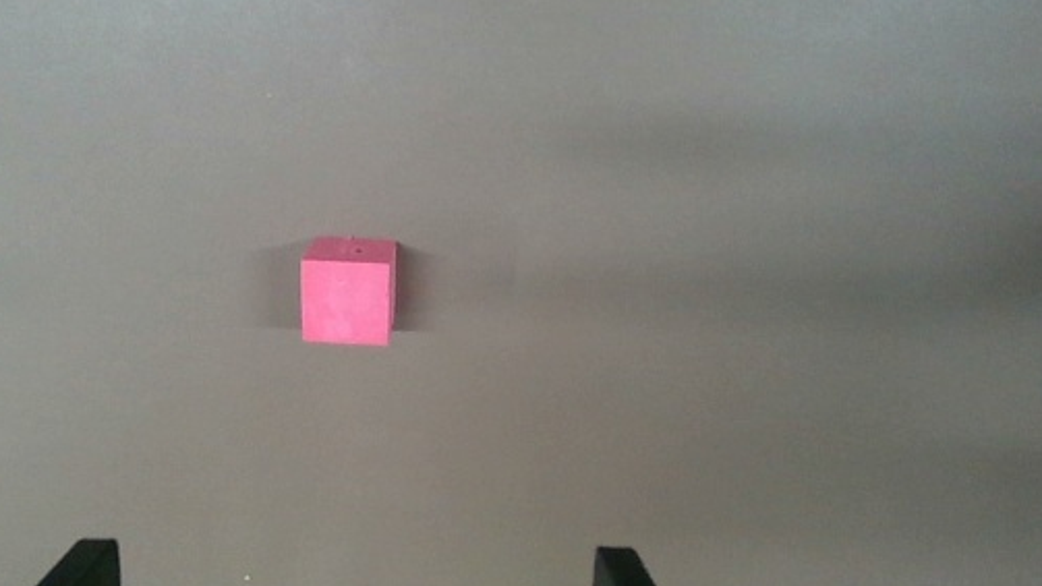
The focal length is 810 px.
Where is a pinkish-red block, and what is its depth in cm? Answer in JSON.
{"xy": [349, 274], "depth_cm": 53.7}
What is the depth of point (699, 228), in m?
0.575
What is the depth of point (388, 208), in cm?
58.2
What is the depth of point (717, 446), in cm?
62.6
